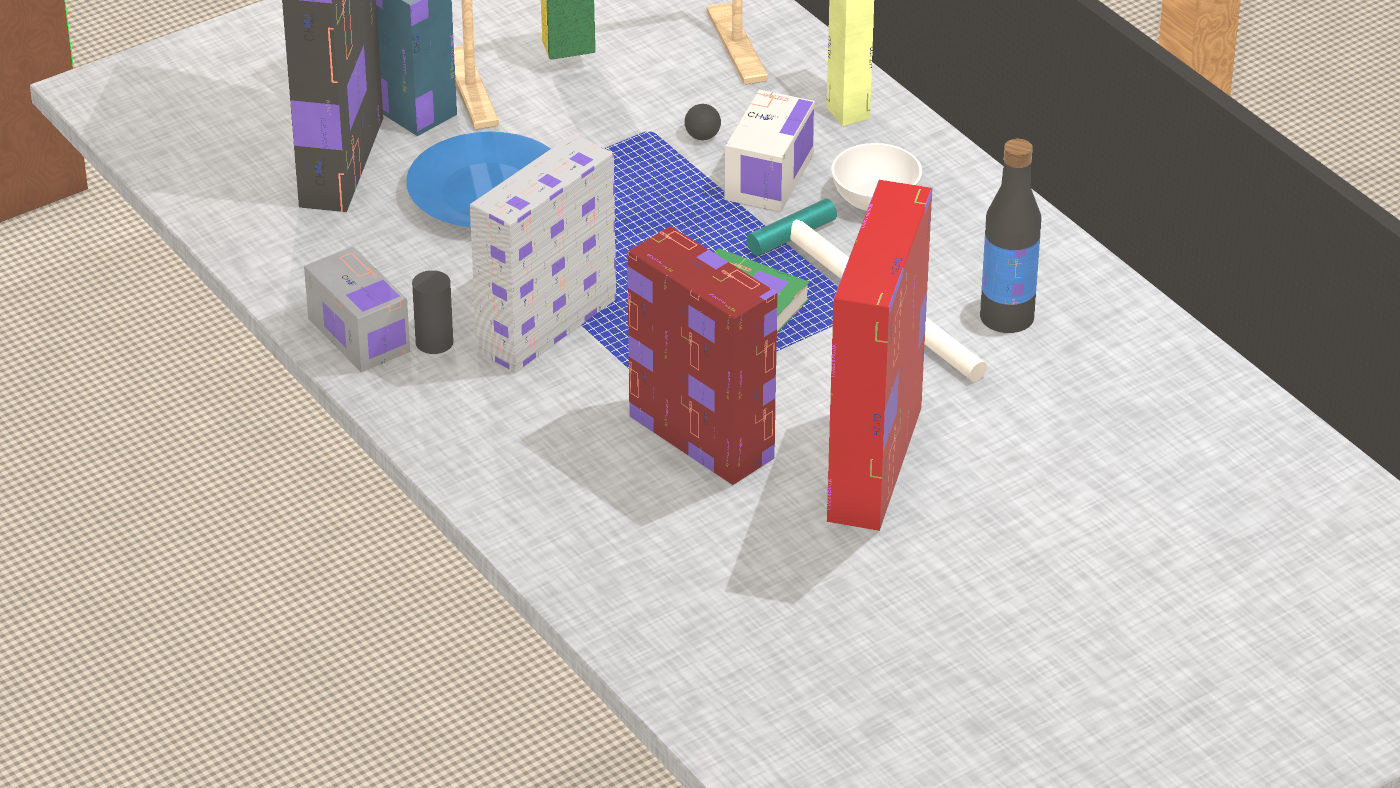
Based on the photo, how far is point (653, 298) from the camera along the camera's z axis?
156.62 inches

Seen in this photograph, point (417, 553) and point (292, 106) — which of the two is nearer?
point (292, 106)

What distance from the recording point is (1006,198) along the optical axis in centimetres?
413.0

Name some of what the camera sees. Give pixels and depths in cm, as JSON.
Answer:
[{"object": "ball", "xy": [702, 121], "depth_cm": 447.5}]

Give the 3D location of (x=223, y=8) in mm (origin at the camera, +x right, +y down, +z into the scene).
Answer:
(-768, -621, 6198)

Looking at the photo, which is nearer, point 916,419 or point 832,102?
point 916,419

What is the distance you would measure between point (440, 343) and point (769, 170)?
448mm

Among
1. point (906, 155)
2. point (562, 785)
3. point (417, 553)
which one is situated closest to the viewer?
point (906, 155)

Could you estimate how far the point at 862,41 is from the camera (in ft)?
14.633

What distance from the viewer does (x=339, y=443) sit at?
5.366 metres

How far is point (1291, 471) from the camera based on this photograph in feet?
13.288

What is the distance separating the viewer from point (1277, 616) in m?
3.878

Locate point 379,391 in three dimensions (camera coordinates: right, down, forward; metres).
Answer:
(-0.346, -0.003, 4.149)

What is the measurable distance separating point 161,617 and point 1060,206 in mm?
1376

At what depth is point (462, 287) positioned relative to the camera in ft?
14.073

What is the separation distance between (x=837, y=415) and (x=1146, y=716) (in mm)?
437

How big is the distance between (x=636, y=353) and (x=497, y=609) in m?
1.124

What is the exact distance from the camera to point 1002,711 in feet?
12.377
